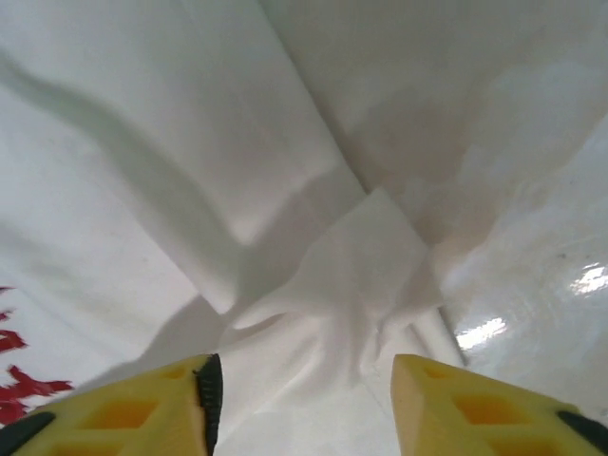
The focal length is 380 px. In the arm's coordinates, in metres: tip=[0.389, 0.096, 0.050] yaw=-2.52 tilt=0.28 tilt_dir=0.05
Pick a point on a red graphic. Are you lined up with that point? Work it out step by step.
Red graphic: at (15, 391)
Going straight down, the gripper lands at: (321, 331)
Error right in the image ≈ -0.156 m
Error up in the image ≈ -0.068 m
Image right, in the arm's axes = (cos(yaw), sin(yaw)) = (cos(-2.52), sin(-2.52)) = (-0.813, -0.582)
Image up, in the arm's axes = (-sin(yaw), cos(yaw)) = (0.582, -0.813)
Move = error right × image right + error up × image up = -0.156 × (-0.813, -0.582) + (-0.068) × (0.582, -0.813) = (0.087, 0.146) m
New position = tip + move = (0.389, 0.096) + (0.087, 0.146) = (0.476, 0.242) m
Length of the move = √(0.087² + 0.146²) = 0.170 m
Lined up (within 0.02 m)? 0.170 ≥ 0.02, so no
